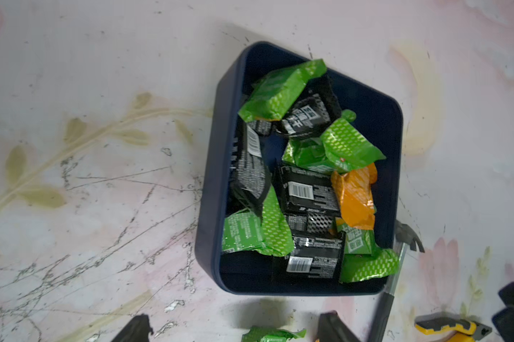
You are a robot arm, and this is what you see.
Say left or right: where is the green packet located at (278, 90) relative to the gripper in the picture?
right
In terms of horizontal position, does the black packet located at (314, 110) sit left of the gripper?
no
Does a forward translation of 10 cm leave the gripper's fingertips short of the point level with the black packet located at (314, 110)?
yes
